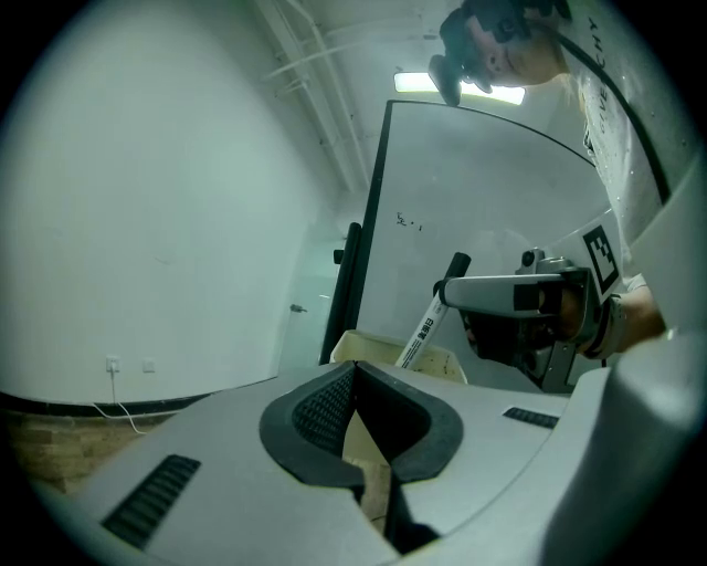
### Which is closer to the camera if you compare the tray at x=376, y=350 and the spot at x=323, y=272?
The tray at x=376, y=350.

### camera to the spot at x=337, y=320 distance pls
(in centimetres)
~23.4 cm.

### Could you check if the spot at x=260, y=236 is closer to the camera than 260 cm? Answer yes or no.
Yes.

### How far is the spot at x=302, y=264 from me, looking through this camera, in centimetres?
~208.2 cm.

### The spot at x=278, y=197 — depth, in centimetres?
~159.1 cm.

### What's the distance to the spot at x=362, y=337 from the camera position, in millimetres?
~180 mm.

